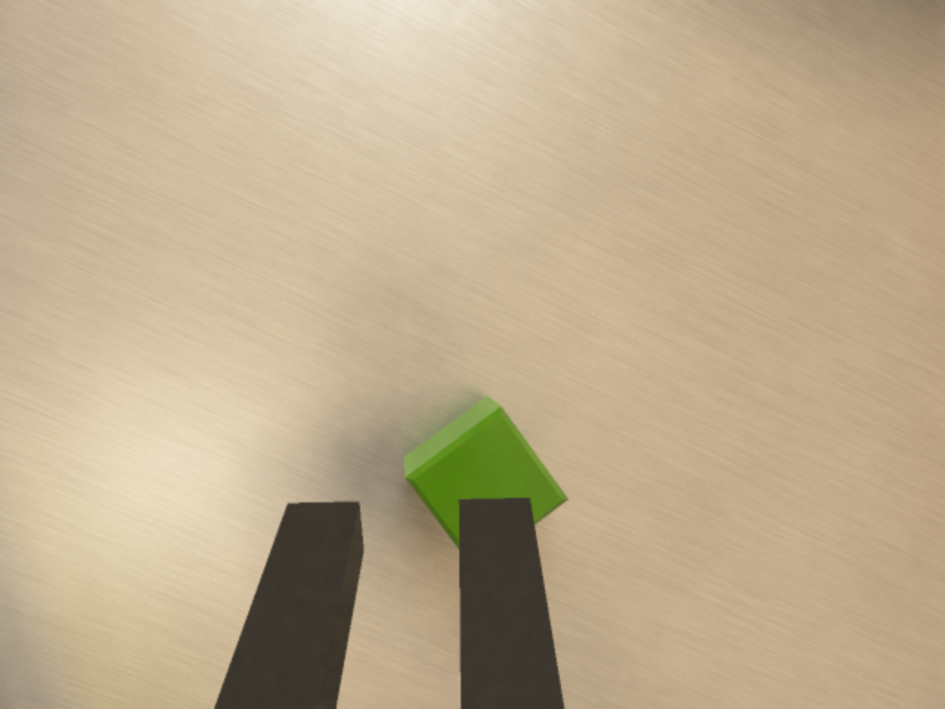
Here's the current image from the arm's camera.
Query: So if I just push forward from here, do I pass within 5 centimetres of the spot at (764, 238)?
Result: Nope.
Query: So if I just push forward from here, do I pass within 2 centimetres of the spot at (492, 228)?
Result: Nope.
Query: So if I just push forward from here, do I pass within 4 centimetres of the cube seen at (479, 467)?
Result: Yep.
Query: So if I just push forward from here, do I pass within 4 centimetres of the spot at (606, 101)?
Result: Nope.
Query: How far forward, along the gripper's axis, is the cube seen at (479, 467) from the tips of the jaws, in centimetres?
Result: 3.6 centimetres forward.
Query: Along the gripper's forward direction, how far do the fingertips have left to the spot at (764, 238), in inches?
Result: 3.7 inches.
